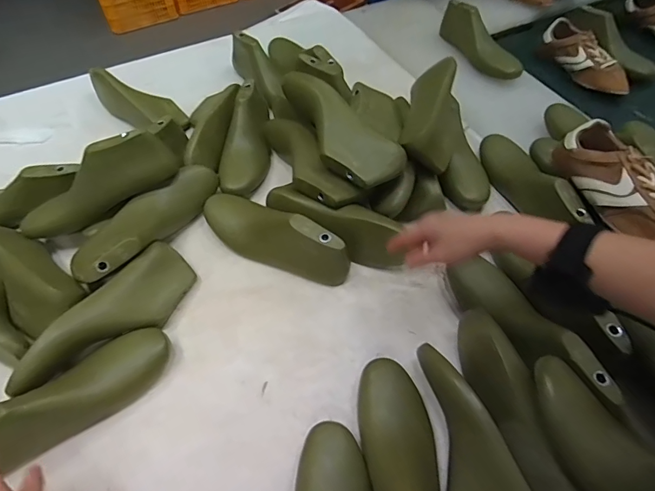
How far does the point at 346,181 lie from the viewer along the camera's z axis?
61.4 centimetres

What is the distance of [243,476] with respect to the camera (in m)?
0.51

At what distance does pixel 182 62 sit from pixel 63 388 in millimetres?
740

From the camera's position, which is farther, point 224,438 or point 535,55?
point 535,55

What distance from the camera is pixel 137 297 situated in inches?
22.02

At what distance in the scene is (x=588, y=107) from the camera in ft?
2.94

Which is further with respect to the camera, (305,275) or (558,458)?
(305,275)

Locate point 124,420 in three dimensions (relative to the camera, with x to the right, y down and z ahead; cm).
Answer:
(-25.7, 22.0, 53.8)

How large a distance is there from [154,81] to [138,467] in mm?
799

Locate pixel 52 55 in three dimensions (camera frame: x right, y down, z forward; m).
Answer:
(-1.289, -0.892, 1.886)

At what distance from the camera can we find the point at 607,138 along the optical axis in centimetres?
62.8

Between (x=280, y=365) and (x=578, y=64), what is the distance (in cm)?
95.9

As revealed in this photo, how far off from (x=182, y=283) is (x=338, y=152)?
29.9 centimetres

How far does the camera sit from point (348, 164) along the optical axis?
1.952ft

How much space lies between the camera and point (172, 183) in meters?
0.66

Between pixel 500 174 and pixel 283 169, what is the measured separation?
0.38m

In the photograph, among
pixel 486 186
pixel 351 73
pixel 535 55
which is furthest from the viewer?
pixel 535 55

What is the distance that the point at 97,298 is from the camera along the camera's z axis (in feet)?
1.77

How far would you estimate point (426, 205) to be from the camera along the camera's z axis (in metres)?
0.67

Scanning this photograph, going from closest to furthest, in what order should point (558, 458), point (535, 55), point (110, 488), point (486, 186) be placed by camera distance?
point (558, 458), point (110, 488), point (486, 186), point (535, 55)

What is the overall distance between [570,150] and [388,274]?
32.4 centimetres

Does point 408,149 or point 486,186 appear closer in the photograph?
point 408,149

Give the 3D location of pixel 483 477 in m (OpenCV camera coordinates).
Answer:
(0.160, 0.238, 0.449)
